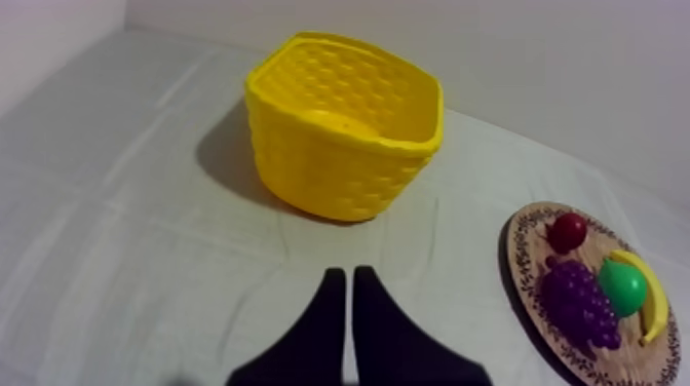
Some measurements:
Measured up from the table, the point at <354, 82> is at 6 cm.
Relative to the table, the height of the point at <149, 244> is 0 cm.
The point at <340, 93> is 4 cm above the table.
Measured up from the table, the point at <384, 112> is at 4 cm.
